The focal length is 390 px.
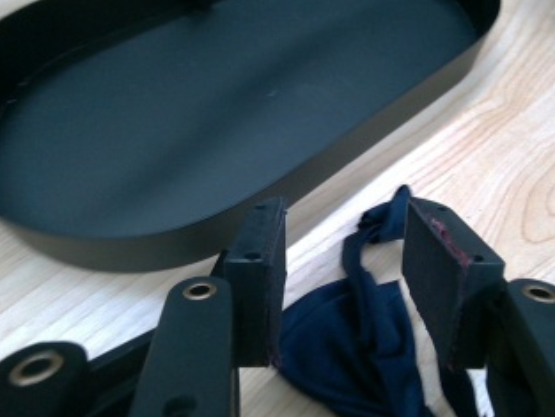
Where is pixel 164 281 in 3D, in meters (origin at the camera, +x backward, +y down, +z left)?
(-0.153, 0.028, 0.044)

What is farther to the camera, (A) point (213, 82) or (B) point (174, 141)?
(A) point (213, 82)

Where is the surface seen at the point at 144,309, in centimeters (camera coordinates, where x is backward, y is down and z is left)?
(-14.8, 3.8, 4.9)

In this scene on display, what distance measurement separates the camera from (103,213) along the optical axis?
167mm

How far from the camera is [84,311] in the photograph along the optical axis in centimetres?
14.7

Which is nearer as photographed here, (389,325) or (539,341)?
(539,341)

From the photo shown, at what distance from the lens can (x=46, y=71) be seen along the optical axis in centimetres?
20.9

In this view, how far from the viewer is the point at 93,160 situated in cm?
18.1

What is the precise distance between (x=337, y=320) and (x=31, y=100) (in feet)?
0.595

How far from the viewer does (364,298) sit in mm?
142

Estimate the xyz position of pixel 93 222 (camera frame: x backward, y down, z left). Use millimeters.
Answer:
(-165, 6, 75)

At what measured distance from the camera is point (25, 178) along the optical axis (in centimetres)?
17.6

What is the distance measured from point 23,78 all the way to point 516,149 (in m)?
0.252

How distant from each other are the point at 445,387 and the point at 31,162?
19.0 centimetres

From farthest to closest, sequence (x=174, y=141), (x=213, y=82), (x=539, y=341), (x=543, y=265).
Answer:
(x=213, y=82) → (x=174, y=141) → (x=543, y=265) → (x=539, y=341)

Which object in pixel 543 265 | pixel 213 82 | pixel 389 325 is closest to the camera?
pixel 389 325

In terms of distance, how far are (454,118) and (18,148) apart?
0.702 feet

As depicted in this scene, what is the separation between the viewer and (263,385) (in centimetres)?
13.3

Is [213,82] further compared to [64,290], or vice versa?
[213,82]

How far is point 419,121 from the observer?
198mm

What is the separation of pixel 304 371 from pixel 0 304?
11.4cm

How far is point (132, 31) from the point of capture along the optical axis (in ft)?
0.739

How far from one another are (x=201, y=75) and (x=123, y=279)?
116 mm
